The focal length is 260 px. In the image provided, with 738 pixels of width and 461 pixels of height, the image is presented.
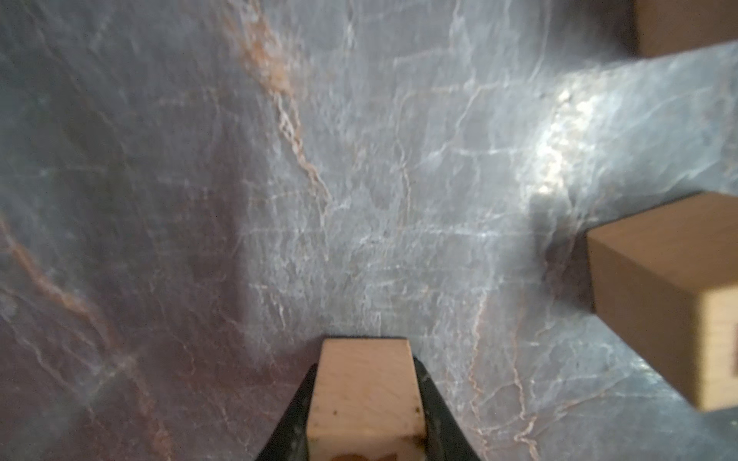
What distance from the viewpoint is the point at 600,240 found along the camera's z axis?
6.9 centimetres

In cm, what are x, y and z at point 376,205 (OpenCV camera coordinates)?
(0.3, -0.6, 7.5)

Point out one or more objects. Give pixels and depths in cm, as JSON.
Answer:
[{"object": "light-wood cube", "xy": [365, 398], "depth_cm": 7.5}]

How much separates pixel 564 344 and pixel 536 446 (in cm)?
5.1

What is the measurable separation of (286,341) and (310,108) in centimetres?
7.6

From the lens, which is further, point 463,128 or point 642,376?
point 642,376

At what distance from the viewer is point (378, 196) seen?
0.244ft

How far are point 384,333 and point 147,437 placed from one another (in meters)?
0.131

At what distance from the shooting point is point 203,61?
0.066 metres

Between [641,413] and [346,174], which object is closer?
[346,174]

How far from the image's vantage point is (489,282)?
82 mm

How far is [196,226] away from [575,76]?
111mm

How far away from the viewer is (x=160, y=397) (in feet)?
0.371

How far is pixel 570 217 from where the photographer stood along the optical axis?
0.238ft

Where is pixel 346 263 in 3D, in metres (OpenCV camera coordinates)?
(-0.006, 0.010, 0.083)

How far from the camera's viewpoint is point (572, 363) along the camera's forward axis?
0.090 metres

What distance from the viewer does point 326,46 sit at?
0.205ft
